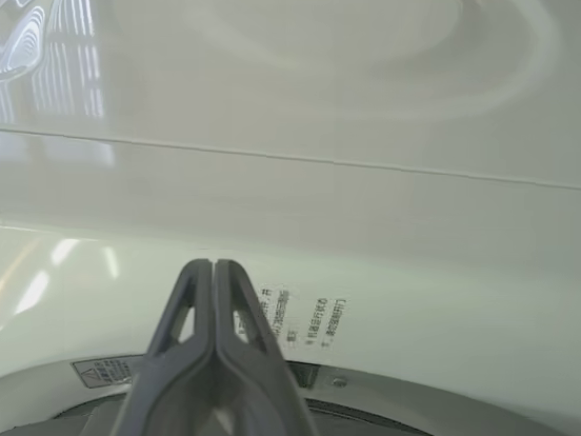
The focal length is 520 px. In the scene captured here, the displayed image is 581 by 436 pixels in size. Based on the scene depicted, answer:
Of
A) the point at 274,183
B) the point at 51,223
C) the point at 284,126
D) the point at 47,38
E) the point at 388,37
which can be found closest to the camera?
the point at 51,223

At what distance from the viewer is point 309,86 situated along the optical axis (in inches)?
9.94

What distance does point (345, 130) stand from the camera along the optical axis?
232 millimetres

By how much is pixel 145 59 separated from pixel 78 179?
0.307 ft

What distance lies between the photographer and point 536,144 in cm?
24.0

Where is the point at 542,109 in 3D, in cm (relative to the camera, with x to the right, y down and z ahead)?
(11.5, -5.1, 26.3)

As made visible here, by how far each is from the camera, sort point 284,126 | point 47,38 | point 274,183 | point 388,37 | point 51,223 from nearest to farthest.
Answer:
point 51,223 < point 274,183 < point 284,126 < point 47,38 < point 388,37

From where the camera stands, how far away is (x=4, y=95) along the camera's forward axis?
21.8cm

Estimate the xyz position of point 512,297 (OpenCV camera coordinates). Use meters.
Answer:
(0.070, 0.025, 0.186)

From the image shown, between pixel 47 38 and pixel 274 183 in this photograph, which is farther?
pixel 47 38

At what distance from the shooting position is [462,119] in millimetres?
249

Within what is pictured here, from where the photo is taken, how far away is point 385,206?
0.659 feet

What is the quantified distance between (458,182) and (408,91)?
2.55 inches

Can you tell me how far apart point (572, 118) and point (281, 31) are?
0.484ft

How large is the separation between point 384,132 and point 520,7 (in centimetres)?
18.4

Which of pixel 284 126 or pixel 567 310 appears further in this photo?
pixel 284 126

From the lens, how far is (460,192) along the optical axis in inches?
8.38

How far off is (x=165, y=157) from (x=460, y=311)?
119 mm

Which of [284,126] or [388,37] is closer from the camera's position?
[284,126]

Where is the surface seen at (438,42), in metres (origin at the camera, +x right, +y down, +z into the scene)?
(0.081, -0.097, 0.302)

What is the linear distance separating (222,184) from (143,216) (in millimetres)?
33

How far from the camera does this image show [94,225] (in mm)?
173

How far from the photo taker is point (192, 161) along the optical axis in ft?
0.67
